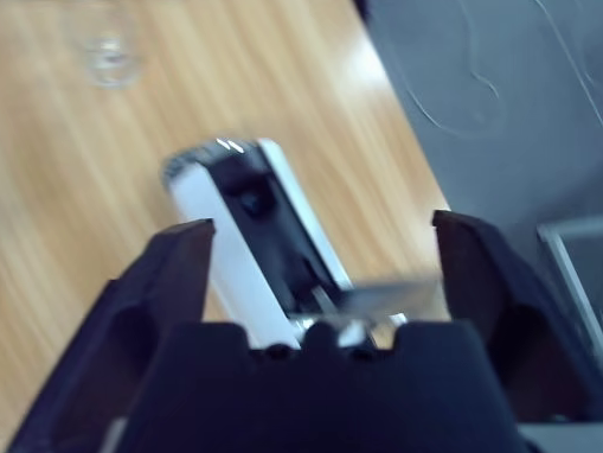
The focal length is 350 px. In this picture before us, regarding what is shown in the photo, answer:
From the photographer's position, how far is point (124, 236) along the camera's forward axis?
1.470 ft

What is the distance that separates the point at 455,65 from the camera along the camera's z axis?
1697 mm

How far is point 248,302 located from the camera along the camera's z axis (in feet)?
0.937

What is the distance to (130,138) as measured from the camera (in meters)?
0.469

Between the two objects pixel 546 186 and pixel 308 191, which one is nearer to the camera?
pixel 308 191

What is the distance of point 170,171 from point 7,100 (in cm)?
20.0

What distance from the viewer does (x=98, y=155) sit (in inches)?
17.83

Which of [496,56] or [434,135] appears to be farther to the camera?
[496,56]

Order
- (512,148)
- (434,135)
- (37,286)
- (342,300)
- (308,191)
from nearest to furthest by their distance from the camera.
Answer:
(342,300), (37,286), (308,191), (434,135), (512,148)

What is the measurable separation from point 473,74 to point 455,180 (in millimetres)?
576

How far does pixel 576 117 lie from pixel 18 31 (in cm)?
245.8

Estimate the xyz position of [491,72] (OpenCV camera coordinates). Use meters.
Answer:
(0.963, -0.781, 1.767)

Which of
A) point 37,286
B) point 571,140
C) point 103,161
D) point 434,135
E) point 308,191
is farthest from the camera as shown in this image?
point 571,140

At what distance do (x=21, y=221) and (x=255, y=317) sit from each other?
0.321 meters

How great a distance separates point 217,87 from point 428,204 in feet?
1.270

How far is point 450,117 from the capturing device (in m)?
1.645

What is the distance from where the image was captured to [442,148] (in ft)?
5.259

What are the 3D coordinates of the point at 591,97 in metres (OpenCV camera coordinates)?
(1.728, -0.768, 2.017)

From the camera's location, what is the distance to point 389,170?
59.1 cm

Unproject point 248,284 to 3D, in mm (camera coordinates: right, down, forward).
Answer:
(-42, 46, 281)

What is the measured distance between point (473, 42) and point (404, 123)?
1526 mm

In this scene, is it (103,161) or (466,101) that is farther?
(466,101)

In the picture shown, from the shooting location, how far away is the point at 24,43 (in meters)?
0.445
